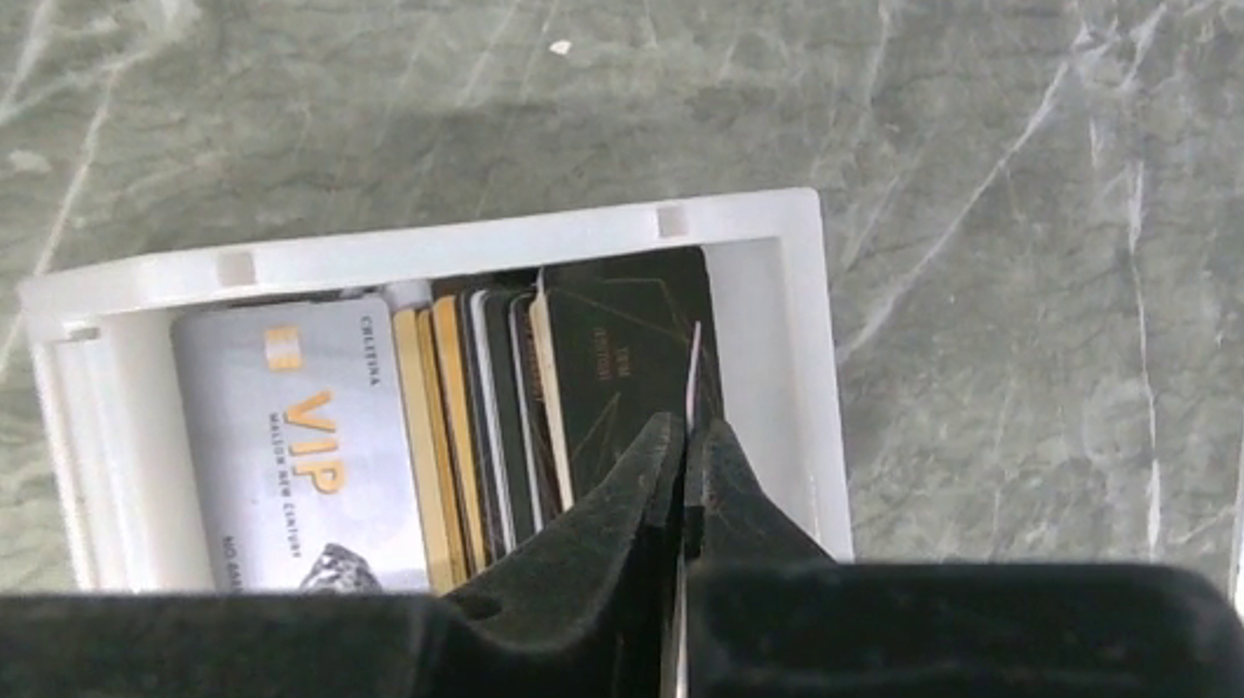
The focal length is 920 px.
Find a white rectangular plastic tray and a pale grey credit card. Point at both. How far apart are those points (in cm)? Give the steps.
White rectangular plastic tray: pixel (781, 387), depth ≈ 22.8 cm
Pale grey credit card: pixel (296, 422), depth ≈ 23.8 cm
Offset in the image plane ≈ 12.6 cm
Depth offset = 23.8 - 22.8 = 1.0 cm
Straight-line distance = sqrt(offset in the image plane^2 + depth offset^2) = sqrt(12.6^2 + 1.0^2) = 12.6 cm
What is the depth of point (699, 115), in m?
0.283
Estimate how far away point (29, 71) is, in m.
0.234
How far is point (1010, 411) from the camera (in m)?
0.321
